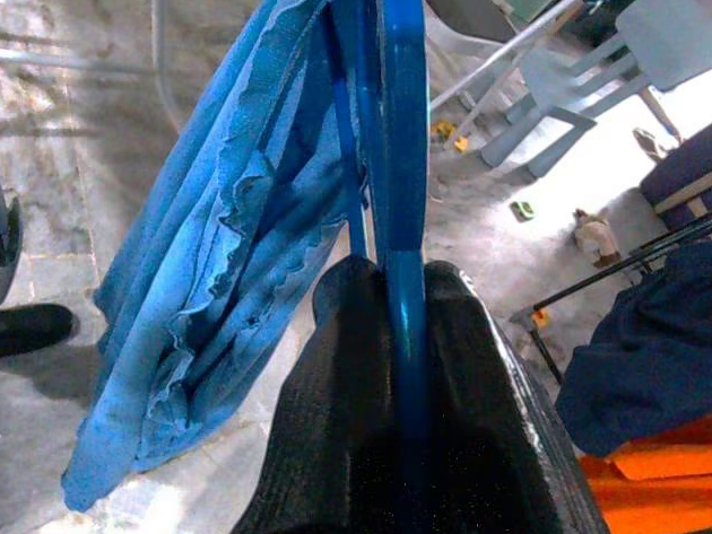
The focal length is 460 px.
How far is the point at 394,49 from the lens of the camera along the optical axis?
0.06 meters

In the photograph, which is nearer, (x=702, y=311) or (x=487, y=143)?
(x=702, y=311)

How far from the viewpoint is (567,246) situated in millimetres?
1471

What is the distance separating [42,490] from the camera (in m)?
0.60

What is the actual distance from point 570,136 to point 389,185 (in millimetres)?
1553

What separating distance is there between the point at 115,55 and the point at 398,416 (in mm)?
1111

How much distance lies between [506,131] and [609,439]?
1.05m

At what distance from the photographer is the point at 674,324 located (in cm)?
53.8

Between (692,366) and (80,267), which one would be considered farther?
(80,267)

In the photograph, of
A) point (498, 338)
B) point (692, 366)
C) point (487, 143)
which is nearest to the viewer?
point (498, 338)

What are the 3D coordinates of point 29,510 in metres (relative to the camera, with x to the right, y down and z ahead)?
(-0.414, 0.310, 0.587)

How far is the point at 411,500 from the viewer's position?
0.214 ft

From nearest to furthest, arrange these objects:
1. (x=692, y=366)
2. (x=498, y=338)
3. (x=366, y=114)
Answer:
(x=498, y=338) → (x=366, y=114) → (x=692, y=366)

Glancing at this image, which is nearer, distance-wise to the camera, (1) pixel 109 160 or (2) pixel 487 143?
(1) pixel 109 160

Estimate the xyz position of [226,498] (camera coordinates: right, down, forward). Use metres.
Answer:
(-0.196, 0.351, 0.696)

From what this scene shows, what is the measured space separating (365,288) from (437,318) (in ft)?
0.04

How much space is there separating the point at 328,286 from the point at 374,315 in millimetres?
13

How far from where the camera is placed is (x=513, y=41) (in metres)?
0.98

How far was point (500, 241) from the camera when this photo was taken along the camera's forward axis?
131.1 centimetres

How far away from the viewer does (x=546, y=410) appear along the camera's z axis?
0.203 feet

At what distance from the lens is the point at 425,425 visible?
2.65 inches

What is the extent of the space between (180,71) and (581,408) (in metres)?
1.02

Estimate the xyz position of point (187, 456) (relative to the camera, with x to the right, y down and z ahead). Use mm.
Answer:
(-258, 289, 698)
